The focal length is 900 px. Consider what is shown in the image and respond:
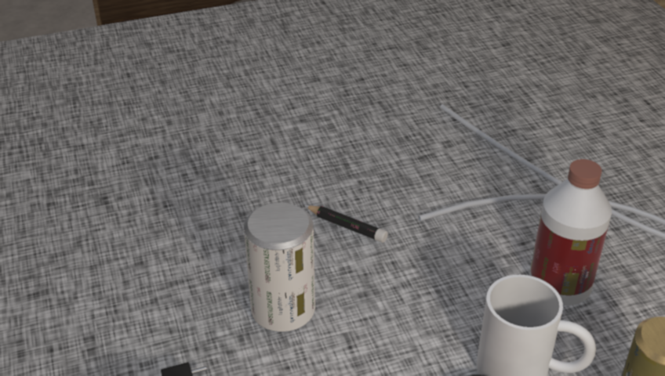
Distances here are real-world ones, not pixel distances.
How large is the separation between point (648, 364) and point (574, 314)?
20.6 cm

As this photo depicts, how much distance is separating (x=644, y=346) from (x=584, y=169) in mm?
201

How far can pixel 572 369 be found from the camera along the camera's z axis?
834 mm

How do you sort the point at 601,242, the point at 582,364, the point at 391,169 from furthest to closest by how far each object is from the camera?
the point at 391,169 > the point at 601,242 > the point at 582,364

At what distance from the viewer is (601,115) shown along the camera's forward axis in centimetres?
119.7

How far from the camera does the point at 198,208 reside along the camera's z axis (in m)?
1.054

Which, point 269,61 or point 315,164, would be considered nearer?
point 315,164

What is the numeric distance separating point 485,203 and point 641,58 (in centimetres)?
42.4

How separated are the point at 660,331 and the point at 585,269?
0.578ft

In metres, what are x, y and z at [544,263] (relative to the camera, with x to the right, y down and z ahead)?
(0.216, 0.077, 0.914)

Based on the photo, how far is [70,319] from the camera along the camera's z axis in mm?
921

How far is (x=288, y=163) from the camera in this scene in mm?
1120

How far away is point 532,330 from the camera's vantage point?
0.787m

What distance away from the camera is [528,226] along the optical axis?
40.47 inches

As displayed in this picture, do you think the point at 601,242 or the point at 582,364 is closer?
the point at 582,364

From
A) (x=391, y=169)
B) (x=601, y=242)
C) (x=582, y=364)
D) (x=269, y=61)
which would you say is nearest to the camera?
(x=582, y=364)

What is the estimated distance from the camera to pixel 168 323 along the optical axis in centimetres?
91.6

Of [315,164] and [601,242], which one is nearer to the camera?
[601,242]

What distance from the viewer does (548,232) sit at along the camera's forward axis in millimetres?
890

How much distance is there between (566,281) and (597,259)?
38 millimetres

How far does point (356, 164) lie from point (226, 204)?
17.3cm

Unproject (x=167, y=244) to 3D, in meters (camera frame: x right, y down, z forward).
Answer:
(-0.185, 0.064, 1.007)

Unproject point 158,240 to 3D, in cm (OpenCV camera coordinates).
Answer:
(-19.6, 5.9, 101.3)
